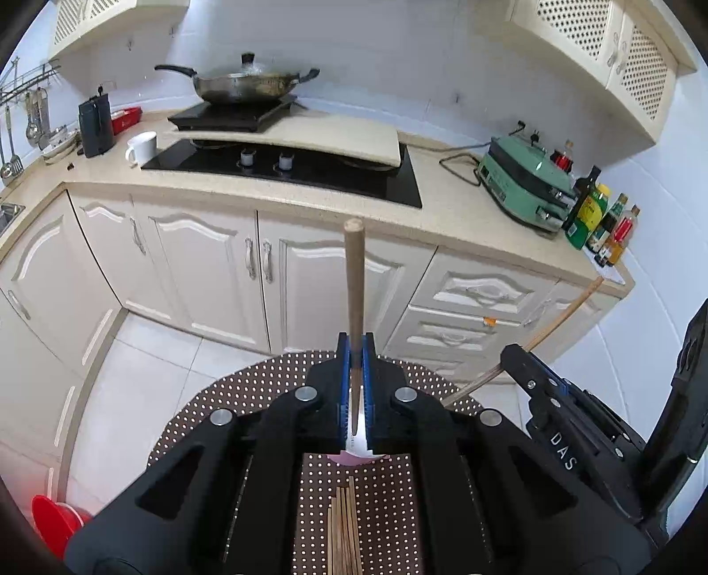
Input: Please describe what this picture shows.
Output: The picture shows a robotic gripper holding a wooden stick above a dotted round table in a kitchen with white cabinets and a beige countertop.
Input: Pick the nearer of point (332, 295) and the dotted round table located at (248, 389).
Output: the dotted round table located at (248, 389)
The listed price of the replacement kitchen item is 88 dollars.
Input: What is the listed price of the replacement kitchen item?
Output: 88 dollars
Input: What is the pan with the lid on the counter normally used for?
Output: It is normally used for cooking food.
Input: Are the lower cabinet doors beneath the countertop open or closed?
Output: Closed
